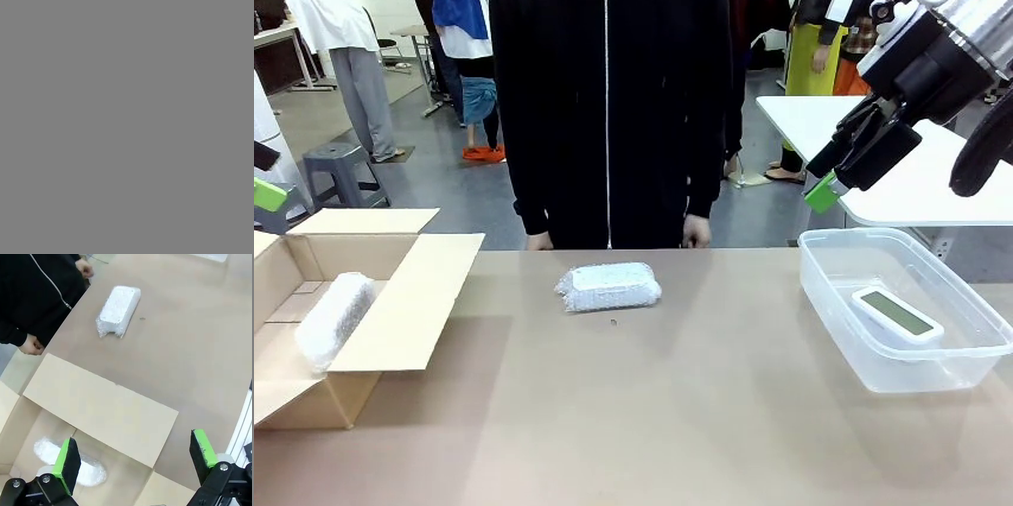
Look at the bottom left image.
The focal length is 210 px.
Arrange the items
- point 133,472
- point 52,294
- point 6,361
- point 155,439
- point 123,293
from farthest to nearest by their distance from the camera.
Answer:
1. point 6,361
2. point 52,294
3. point 123,293
4. point 133,472
5. point 155,439

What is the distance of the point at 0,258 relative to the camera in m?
0.43

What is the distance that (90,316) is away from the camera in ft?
2.07

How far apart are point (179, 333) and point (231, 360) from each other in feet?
0.55

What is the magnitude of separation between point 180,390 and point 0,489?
0.53 metres

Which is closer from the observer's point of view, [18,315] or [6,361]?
[18,315]

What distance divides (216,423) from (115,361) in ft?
1.03

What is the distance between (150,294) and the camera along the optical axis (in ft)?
2.06

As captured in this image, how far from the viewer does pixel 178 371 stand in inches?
20.81

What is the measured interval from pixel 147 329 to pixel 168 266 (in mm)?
292

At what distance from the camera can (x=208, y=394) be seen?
1.630 ft

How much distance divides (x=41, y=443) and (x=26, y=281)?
47.5 cm

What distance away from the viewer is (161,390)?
1.706ft

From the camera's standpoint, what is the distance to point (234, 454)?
1.844ft

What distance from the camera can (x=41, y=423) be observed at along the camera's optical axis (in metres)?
0.53

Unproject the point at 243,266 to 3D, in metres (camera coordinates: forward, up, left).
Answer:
(0.620, 0.439, -0.456)

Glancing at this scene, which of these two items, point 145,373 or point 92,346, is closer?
point 145,373

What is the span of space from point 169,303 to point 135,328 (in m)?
0.14

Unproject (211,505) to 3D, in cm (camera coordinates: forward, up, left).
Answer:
(6.8, -5.1, -3.5)

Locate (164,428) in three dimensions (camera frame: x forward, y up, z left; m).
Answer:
(0.384, -0.093, -0.075)

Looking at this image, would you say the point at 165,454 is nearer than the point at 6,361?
Yes

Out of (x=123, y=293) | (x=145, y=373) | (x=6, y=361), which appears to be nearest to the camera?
(x=145, y=373)

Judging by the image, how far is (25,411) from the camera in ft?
1.60
